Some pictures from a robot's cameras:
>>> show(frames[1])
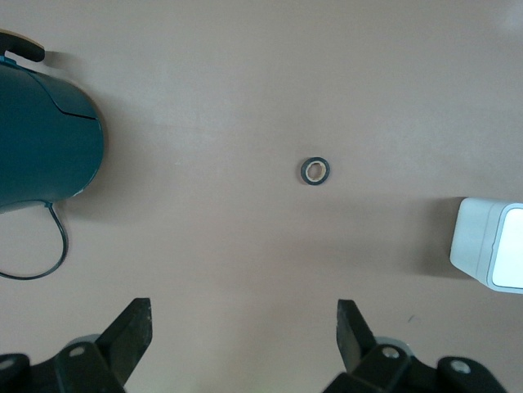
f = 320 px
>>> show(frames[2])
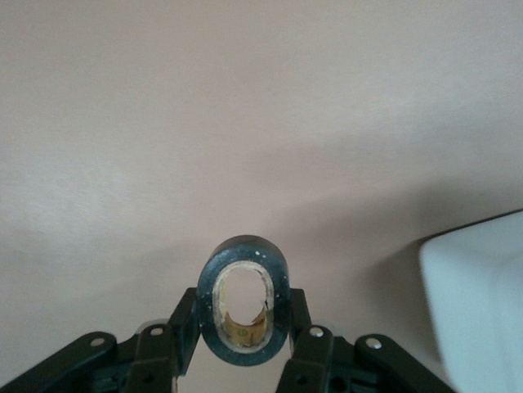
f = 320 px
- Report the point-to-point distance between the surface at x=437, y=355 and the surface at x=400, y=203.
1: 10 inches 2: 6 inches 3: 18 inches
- 2
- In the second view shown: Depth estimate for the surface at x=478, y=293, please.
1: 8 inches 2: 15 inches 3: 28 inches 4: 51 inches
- 1
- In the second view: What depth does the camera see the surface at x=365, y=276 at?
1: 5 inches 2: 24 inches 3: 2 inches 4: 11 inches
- 4
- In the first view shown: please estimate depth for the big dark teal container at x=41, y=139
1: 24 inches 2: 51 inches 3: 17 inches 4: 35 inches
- 3
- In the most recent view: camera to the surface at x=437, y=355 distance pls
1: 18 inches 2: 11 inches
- 2
